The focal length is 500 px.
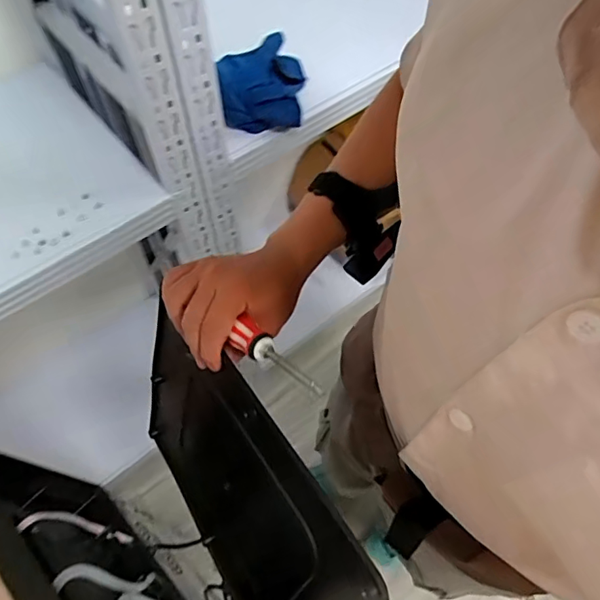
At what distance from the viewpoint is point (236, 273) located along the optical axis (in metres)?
0.424

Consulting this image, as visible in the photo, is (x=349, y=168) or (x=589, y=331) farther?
(x=349, y=168)

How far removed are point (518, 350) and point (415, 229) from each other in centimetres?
9.4

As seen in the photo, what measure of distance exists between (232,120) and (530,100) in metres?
0.613

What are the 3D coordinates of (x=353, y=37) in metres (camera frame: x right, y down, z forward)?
(0.133, -0.651, 1.249)

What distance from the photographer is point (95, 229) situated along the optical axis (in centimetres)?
70.0

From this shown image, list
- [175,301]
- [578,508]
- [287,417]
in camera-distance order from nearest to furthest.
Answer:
[578,508] < [175,301] < [287,417]

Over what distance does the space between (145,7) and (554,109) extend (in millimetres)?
459

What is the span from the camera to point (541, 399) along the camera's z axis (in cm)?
22.5

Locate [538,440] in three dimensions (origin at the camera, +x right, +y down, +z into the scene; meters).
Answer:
(0.112, 0.066, 0.236)

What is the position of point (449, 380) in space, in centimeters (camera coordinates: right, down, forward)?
(8.5, 4.5, 28.5)

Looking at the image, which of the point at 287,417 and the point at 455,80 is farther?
the point at 287,417

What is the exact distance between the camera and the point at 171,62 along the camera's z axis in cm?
57.4

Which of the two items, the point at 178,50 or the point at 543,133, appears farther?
the point at 178,50

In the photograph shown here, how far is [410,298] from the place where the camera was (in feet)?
1.033

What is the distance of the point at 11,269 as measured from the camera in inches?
26.01

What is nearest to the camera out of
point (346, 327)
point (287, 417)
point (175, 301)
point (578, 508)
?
point (578, 508)

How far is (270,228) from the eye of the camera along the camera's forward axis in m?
1.668

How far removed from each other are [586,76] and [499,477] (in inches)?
8.36

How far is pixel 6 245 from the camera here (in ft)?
2.198

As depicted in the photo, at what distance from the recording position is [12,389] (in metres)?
1.560

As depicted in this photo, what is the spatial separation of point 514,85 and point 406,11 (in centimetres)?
123.4

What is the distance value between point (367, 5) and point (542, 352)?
122.7 centimetres
